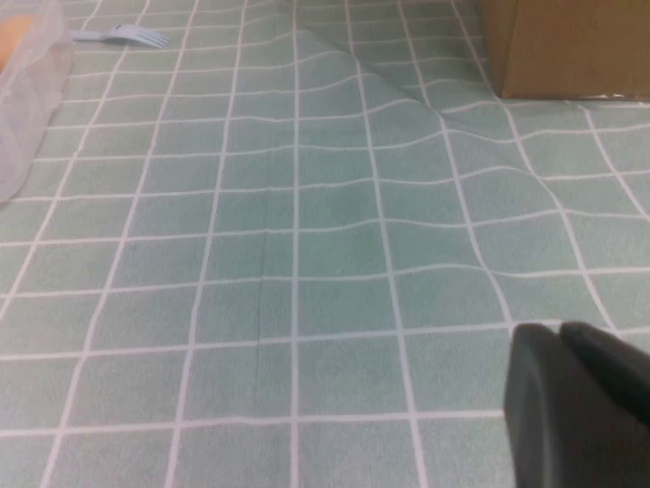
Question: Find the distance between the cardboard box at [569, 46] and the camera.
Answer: It's about 39.7cm away.

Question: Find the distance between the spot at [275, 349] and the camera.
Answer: It's about 28.0cm away.

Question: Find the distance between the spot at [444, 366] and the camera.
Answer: It's about 26.7cm away.

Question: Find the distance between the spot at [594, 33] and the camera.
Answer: It's about 38.8cm away.

